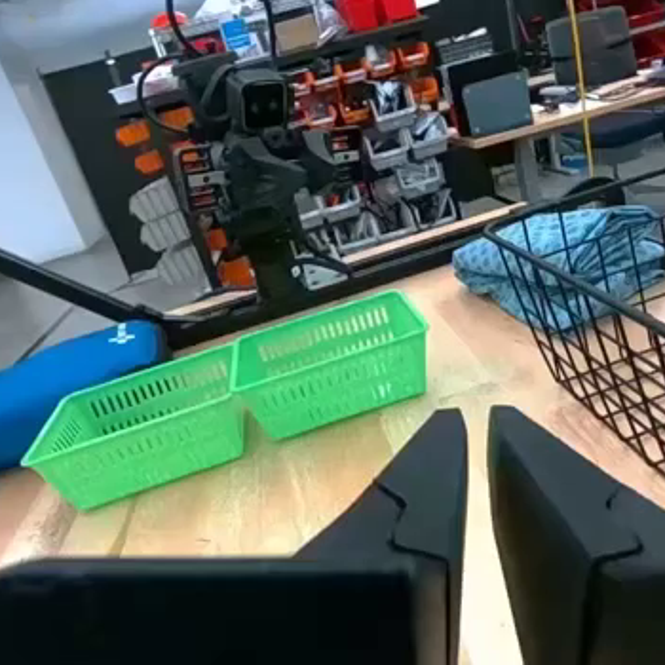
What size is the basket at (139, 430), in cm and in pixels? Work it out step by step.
Physical span ≈ 14.4 cm
Opposite edges: (33, 467), (237, 399)
Span in the image = √((237 − 33)² + (467 − 399)²) = 215 px
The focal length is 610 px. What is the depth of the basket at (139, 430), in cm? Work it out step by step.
Distance from the camera = focal length × physical span ÷ span in the image = 610 × 14.4 ÷ 215 = 40.9 cm
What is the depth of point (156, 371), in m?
0.521
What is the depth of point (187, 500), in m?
0.428
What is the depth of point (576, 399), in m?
0.421
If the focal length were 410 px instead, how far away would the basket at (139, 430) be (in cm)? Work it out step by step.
Distance from the camera = focal length × physical span ÷ span in the image = 410 × 14.4 ÷ 215 = 27.5 cm
